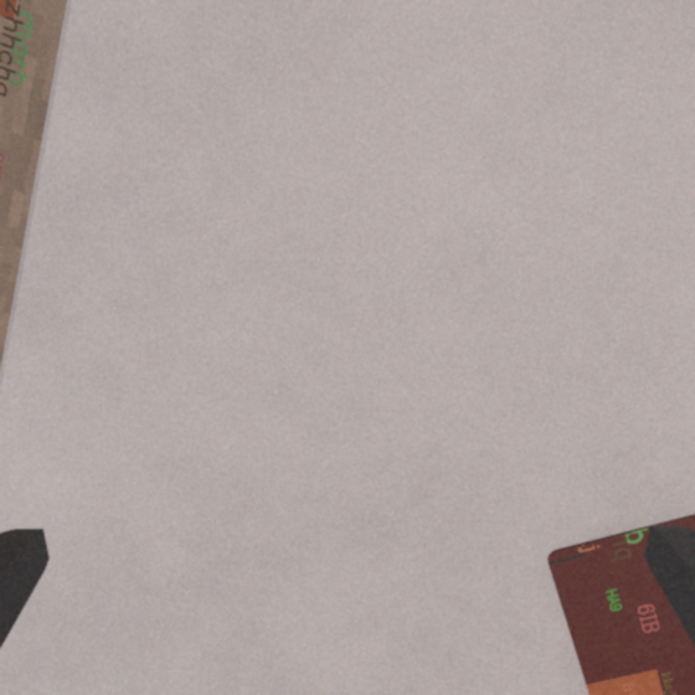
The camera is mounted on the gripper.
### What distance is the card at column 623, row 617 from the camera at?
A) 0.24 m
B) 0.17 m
B

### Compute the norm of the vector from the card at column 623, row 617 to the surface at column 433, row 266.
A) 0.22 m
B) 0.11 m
B

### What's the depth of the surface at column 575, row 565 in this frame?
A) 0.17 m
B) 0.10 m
A

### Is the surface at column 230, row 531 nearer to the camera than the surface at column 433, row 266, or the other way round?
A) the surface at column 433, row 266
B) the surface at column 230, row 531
A

